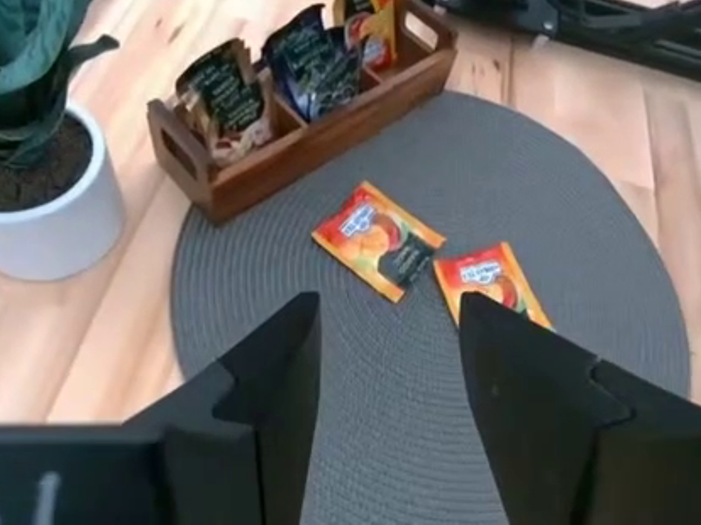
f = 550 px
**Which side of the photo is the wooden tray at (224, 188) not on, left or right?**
right

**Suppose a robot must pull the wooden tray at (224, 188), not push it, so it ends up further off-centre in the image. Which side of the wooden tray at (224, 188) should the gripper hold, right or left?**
left

